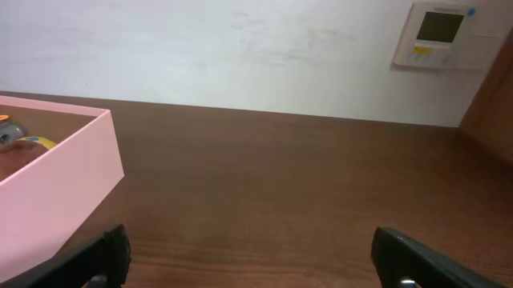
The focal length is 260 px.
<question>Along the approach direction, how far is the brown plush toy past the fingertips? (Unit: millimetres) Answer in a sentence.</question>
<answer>Counting only the direction the gripper points, the brown plush toy is ahead of the jaw tips by 147 millimetres.</answer>
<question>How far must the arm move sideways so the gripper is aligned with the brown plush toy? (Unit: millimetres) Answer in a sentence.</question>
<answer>To line the gripper up with the brown plush toy, it needs to move 225 millimetres left.</answer>
